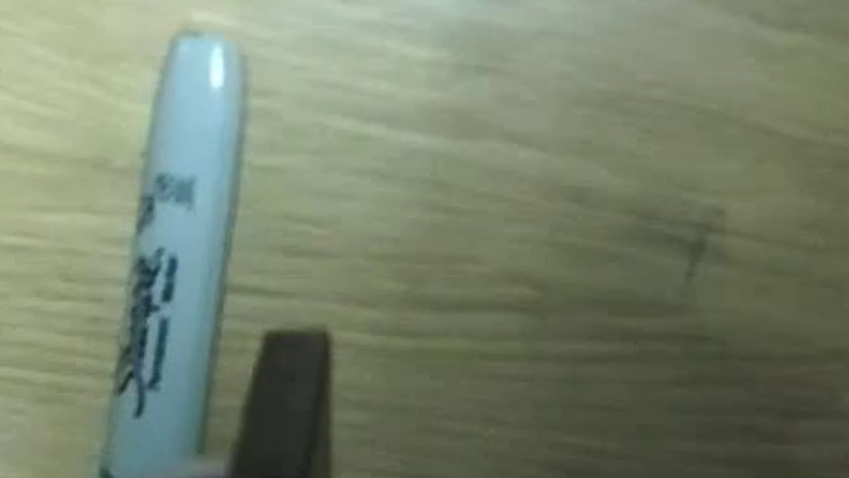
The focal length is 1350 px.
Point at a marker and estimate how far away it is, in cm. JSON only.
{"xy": [191, 172], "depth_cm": 24.3}
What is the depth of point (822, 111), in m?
0.261
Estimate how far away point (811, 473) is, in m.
0.279
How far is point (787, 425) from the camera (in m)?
0.277
